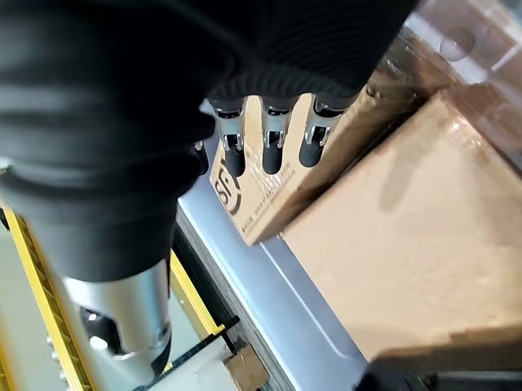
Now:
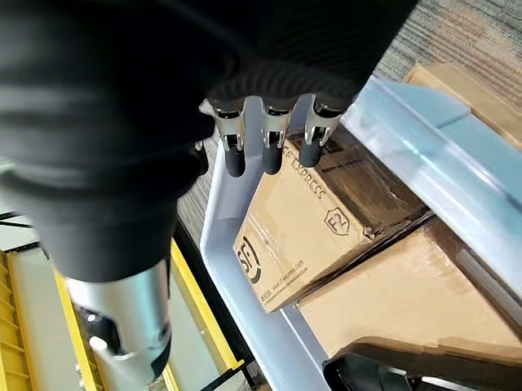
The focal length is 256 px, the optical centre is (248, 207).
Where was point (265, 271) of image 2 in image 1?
[246, 195]
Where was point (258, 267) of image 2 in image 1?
[238, 192]
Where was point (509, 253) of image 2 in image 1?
out of view
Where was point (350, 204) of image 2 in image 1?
hidden
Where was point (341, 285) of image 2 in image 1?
[331, 196]
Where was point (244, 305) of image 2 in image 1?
[223, 241]
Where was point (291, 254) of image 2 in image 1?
hidden
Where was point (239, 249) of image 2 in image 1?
[216, 179]
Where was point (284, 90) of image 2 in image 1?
on the gripper
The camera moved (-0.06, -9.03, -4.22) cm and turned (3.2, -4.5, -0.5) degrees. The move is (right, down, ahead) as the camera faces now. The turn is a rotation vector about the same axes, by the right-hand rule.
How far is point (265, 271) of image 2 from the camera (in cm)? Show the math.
Match in image 1: (246, 195)
Lens distortion: small
Corrected for the turn = (246, 195) rotated by (-3.2, 4.5, 0.5) degrees = (266, 209)
Disparity in y = 209 - 271 = -62 px
Pixels from centre = 209 - 207 = 2 px
Depth = (focal length · move down - pixels from centre · move ahead) / disparity = (256 · (-9.03) - 2 · (-4.22)) / (-62) = (-2311.68 - (-8.44)) / (-62) = -2303.24 / (-62) = 37.1 cm
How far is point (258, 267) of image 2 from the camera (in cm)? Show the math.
Match in image 1: (238, 192)
Lens distortion: small
Corrected for the turn = (238, 192) rotated by (-3.2, 4.5, 0.5) degrees = (258, 206)
Disparity in y = 206 - 267 = -61 px
Pixels from centre = 206 - 207 = -1 px
Depth = (focal length · move down - pixels from centre · move ahead) / disparity = (256 · (-9.03) - (-1) · (-4.22)) / (-61) = (-2311.68 - 4.22) / (-61) = -2315.9 / (-61) = 38.0 cm
